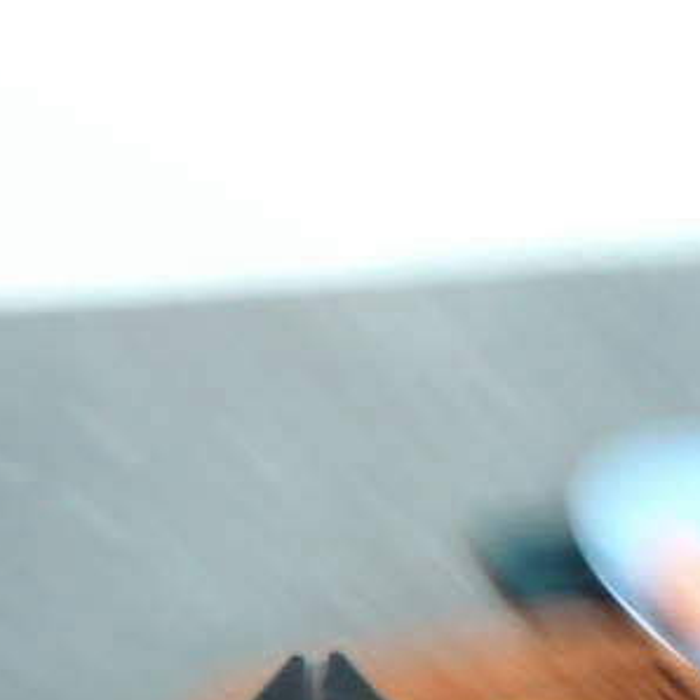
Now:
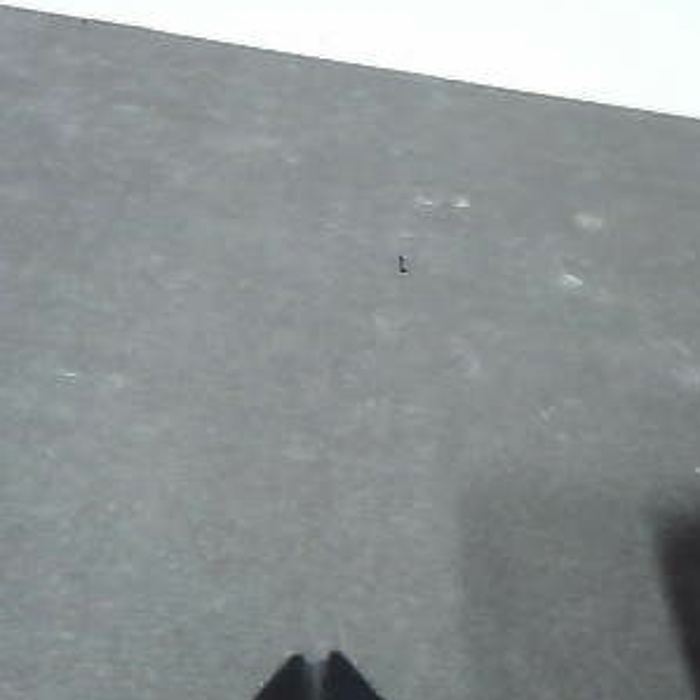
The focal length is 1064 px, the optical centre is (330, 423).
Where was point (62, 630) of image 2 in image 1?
out of view
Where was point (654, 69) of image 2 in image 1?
[158, 248]
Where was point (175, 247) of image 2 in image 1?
out of view
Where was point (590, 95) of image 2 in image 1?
[110, 280]
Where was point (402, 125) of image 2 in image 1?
out of view
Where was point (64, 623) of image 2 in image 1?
out of view
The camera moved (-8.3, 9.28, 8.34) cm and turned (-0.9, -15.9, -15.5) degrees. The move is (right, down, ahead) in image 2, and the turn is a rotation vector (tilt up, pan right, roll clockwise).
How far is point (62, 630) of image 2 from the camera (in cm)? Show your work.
Same point in image 1: out of view, so can't triangulate
Depth ≈ 27.8 cm
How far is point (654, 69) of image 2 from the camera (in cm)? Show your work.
Same point in image 1: (158, 248)
Lens distortion: small
With the camera's turn undone = (158, 248) rotated by (0.9, 15.9, 15.5) degrees = (507, 231)
Shift in y = 231 - 69 = 162 px
Pixels from centre = 231 - 423 = -192 px
Depth = (focal length * move down - pixels from centre * move ahead) / shift = (1064 * 9.28 - (-192) * 8.34) / 162 = (9873.92 - (-1601.28)) / 162 = 11475.2 / 162 = 70.8 cm
